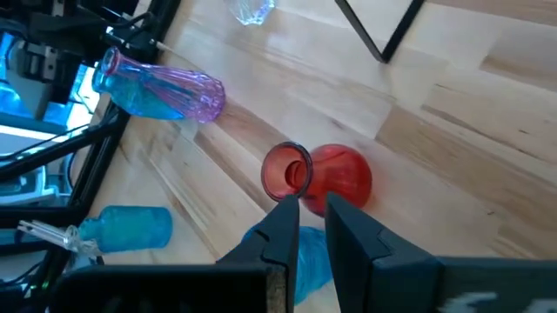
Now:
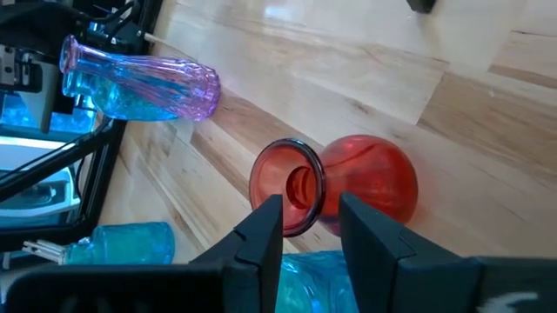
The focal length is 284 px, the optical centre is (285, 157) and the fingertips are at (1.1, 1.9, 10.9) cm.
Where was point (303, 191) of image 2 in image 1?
[294, 176]
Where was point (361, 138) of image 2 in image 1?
[337, 146]
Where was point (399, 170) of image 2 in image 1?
[360, 170]
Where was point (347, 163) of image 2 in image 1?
[326, 162]
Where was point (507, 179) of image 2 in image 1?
[427, 180]
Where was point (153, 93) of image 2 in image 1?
[170, 96]
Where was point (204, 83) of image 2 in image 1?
[213, 92]
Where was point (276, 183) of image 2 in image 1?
[280, 169]
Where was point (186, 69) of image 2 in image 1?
[199, 80]
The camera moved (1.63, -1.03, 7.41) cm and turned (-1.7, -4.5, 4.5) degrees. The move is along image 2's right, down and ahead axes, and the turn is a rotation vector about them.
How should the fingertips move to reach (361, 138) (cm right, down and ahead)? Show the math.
Match in image 1: (337, 146)
Lens distortion: small
Corrected for the turn = (337, 146) rotated by (1.7, 4.5, -4.5) degrees = (359, 132)
Shift in y = 132 − 138 = -6 px, too small to triangulate
Estimated depth ≈ 17.4 cm
Right of the camera = (x − centre x) × depth ÷ focal length = (361 − 285) × 17.4 ÷ 284 = 4.7 cm
Down from the camera = (y − centre y) × depth ÷ focal length = (138 − 157) × 17.4 ÷ 284 = -1.2 cm
Offset = (right, down, depth) − fingertips = (4.7, -1.2, 17.4) − (1.1, 1.9, 10.9) = (3.6, -3.1, 6.5) cm
Between the fingers? no
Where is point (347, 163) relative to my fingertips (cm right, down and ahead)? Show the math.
Match in image 1: (326, 162)
Lens distortion: small, but there's too little parallax to triangulate reliably
Estimated depth ≈ 15.4 cm
Right of the camera = (x − centre x) × depth ÷ focal length = (347 − 285) × 15.4 ÷ 284 = 3.4 cm
Down from the camera = (y − centre y) × depth ÷ focal length = (163 − 157) × 15.4 ÷ 284 = 0.3 cm
Offset = (right, down, depth) − fingertips = (3.4, 0.3, 15.4) − (1.1, 1.9, 10.9) = (2.3, -1.6, 4.5) cm
Between the fingers? no
